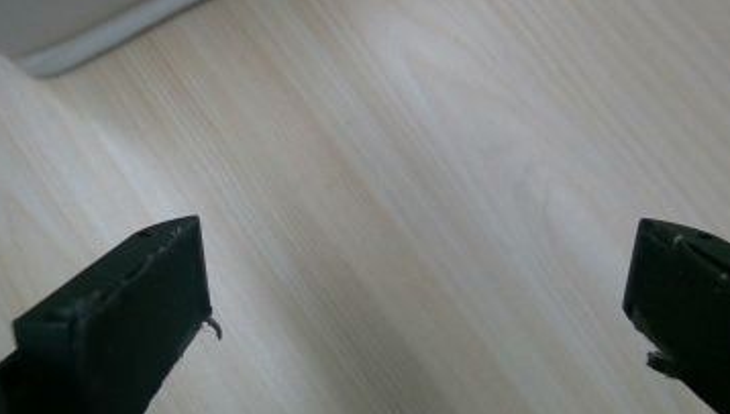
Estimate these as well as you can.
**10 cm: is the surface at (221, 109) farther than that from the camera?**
yes

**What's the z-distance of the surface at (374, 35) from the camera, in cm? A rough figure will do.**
21

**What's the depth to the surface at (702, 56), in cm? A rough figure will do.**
22

